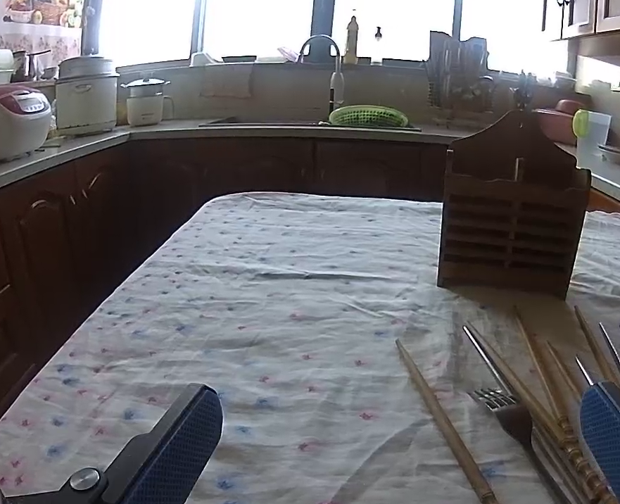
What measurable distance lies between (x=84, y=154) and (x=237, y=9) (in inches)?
46.64

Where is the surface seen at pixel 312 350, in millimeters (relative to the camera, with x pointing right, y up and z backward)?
(0, -85, -371)

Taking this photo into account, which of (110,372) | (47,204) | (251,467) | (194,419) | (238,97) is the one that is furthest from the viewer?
(238,97)

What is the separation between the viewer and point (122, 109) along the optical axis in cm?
199.8

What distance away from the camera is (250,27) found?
2.04 metres

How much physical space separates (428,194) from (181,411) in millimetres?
1596

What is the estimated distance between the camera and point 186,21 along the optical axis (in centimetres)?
211.3

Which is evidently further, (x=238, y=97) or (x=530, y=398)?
(x=238, y=97)

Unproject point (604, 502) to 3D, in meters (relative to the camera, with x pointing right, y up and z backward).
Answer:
(0.167, -0.153, -0.185)

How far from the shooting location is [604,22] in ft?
4.21

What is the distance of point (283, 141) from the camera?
5.242ft

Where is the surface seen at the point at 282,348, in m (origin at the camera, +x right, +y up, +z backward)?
(-0.025, -0.083, -0.375)

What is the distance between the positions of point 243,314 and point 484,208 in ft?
0.92

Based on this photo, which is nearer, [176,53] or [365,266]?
[365,266]

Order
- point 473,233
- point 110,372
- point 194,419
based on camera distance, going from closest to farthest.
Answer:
1. point 194,419
2. point 110,372
3. point 473,233

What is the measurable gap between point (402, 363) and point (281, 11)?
2.11 metres

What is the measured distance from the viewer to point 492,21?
201.0 cm

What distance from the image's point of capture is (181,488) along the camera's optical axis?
0.09 m

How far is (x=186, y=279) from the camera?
50.3 cm

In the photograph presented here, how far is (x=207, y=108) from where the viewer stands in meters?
2.15

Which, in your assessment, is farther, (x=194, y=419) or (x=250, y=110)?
(x=250, y=110)

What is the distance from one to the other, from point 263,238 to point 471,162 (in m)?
0.31

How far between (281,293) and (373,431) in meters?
0.22
